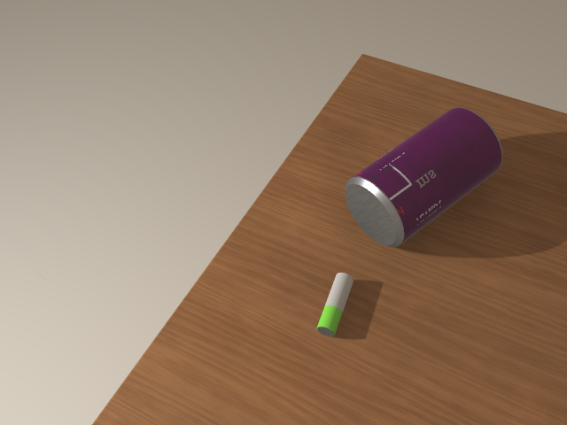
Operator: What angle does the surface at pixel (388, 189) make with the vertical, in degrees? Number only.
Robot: 76
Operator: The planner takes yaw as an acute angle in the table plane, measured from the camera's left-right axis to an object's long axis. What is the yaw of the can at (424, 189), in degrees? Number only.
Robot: 39
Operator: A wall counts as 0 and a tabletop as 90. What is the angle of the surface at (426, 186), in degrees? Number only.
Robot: 48
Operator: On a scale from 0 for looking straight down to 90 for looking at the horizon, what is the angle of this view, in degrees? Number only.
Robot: 38
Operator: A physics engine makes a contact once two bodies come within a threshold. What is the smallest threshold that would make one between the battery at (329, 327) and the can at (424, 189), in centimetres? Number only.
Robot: 4
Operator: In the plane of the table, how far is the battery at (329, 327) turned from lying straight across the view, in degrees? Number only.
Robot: 70
